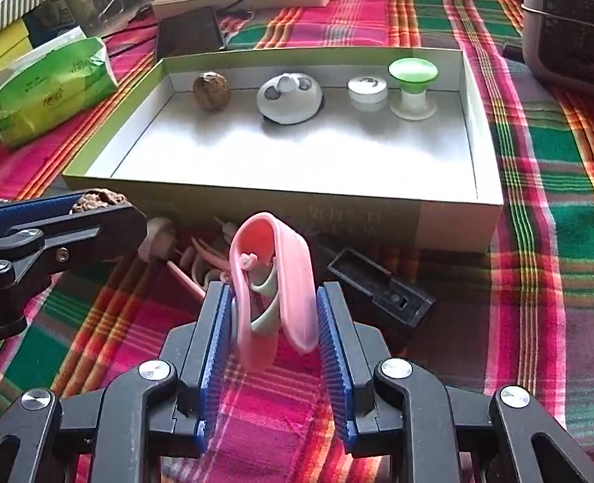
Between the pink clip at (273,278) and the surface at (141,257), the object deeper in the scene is the surface at (141,257).
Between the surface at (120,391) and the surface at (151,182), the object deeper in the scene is the surface at (151,182).
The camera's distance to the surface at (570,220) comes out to 17.9 centimetres.
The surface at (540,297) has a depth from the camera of 15.9 centimetres.
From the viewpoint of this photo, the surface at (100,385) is 16.3 centimetres away.
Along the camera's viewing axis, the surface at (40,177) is 27.5 centimetres out.
